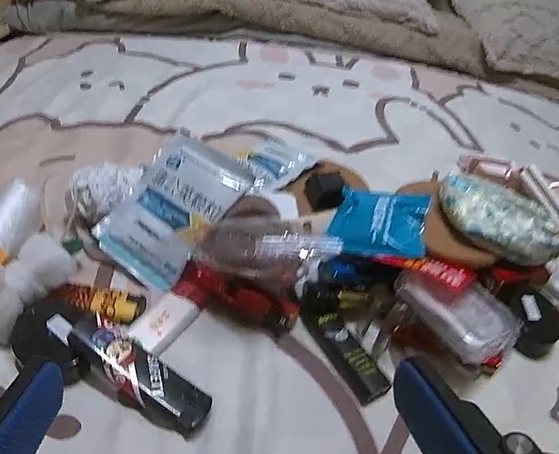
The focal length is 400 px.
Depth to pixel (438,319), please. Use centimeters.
Pixel (438,319) sits about 19.8 cm away.
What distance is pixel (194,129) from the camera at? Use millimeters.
Its depth is about 390 mm.
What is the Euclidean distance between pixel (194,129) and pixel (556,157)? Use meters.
I'd say 0.483 m.
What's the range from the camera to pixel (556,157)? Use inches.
That's 17.8 in.
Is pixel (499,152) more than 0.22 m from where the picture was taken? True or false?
True.
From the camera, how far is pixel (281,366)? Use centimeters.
That's 20.7 cm.
